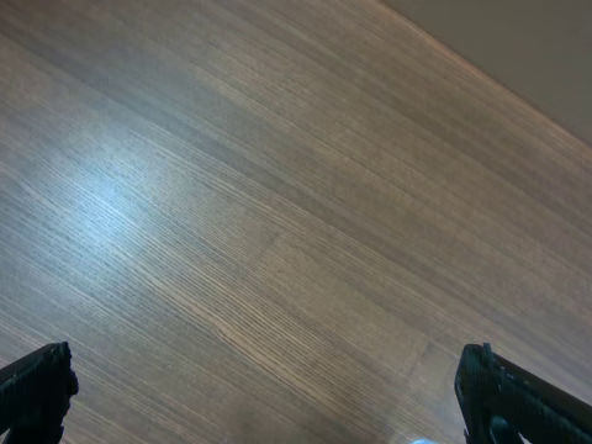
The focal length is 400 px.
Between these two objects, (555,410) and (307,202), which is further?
(307,202)

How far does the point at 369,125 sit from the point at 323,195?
0.091 metres

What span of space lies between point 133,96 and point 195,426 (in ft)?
0.955

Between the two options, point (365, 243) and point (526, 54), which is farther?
point (526, 54)

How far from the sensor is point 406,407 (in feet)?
1.129

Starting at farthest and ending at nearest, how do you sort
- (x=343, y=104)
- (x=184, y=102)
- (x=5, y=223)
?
(x=343, y=104) > (x=184, y=102) > (x=5, y=223)

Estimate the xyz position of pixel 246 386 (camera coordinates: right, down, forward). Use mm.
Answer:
(-41, 133, 321)

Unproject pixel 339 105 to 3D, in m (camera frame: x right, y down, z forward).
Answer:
(0.043, -0.117, 0.406)

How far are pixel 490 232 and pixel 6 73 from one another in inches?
18.84

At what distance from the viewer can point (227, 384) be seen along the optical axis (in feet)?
1.044

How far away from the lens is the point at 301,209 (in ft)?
1.212

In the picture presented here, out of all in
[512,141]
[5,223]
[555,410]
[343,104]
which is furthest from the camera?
[512,141]

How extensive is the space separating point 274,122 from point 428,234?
7.16 inches

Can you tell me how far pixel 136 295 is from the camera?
320 mm

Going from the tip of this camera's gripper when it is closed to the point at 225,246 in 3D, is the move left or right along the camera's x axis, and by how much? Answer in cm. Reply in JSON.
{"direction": "left", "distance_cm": 5.4}

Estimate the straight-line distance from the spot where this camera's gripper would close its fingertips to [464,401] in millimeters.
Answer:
48

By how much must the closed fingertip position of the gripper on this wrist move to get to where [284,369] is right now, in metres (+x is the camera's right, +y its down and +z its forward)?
(-0.002, 0.088, 0.236)

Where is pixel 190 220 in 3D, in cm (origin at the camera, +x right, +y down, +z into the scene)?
(-9.3, -0.2, 34.5)

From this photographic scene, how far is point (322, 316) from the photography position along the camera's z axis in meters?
0.348

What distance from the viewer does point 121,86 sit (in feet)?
1.190

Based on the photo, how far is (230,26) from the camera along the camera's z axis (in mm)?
404

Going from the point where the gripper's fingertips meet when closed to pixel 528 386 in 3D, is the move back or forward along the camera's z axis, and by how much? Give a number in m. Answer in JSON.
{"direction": "back", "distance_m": 0.021}

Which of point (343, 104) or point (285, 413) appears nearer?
point (285, 413)

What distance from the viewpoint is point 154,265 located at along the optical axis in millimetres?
329

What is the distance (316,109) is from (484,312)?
0.819ft

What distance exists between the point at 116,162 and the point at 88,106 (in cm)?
6.1

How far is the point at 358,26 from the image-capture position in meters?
0.436
